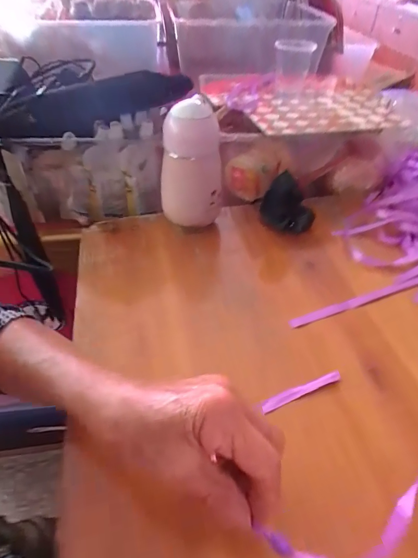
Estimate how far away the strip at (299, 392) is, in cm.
31.1
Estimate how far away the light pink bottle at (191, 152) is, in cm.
43.4
